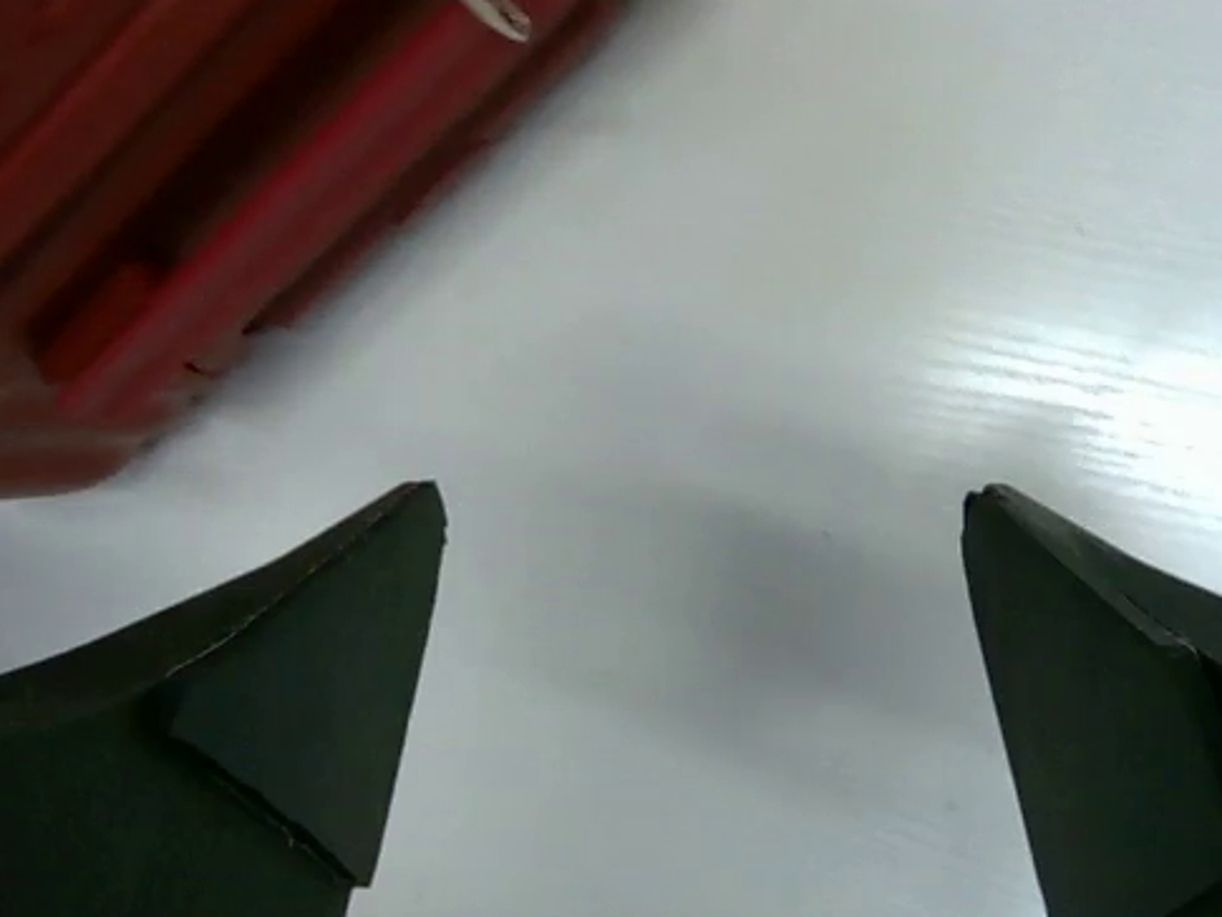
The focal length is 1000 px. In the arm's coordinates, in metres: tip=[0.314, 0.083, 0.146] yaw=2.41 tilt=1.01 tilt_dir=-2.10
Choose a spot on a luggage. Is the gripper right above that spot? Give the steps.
Luggage: pixel (187, 74)
Where the gripper would land: (864, 489)
Offset right in the picture ≈ -0.136 m
Offset up in the picture ≈ 0.099 m
Picture right, in the arm's axes = (cos(yaw), sin(yaw)) = (cos(2.41), sin(2.41)) = (-0.744, 0.668)
Picture up, in the arm's axes = (-sin(yaw), cos(yaw)) = (-0.668, -0.744)
Move = offset right × picture right + offset up × picture up = -0.136 × (-0.744, 0.668) + 0.099 × (-0.668, -0.744) = (0.035, -0.165) m
New position = tip + move = (0.314, 0.083) + (0.035, -0.165) = (0.349, -0.082) m
Length of the move = √(0.035² + (-0.165)²) = 0.169 m
Lined up (within 0.02 m)? 0.169 ≥ 0.02, so no
